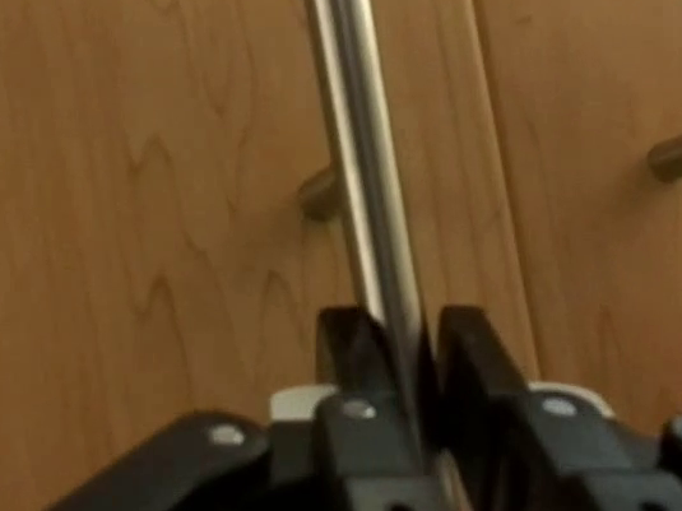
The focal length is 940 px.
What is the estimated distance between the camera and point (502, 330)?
0.673ft

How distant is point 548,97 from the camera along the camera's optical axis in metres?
0.222

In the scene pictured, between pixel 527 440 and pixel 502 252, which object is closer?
pixel 527 440

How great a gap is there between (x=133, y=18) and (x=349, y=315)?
76mm

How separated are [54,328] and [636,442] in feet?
0.340

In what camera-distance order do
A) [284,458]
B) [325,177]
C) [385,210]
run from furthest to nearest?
[325,177]
[385,210]
[284,458]

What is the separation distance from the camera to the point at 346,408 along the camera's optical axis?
128mm

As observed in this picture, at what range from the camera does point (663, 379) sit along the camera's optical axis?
0.222 metres

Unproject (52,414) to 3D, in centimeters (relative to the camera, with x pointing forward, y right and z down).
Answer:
(17.0, -5.4, 3.0)

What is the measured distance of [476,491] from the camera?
0.147 meters

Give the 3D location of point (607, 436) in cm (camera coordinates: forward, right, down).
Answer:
(12.6, 3.4, 2.4)

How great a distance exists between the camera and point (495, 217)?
208 mm

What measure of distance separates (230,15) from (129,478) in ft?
0.373

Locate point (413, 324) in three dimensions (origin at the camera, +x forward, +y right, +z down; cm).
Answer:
(16.2, 1.2, 1.2)

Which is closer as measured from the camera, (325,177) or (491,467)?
(491,467)

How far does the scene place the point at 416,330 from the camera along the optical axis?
16.2cm

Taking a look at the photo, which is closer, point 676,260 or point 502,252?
point 502,252

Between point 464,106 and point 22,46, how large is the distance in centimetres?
9.4

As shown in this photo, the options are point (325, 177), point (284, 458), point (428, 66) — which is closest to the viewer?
point (284, 458)

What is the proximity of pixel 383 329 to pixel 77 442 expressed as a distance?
0.062m

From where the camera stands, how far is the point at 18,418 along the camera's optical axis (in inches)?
6.61

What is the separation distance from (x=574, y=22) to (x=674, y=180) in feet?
0.144

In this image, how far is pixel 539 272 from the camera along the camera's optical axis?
21.4 cm
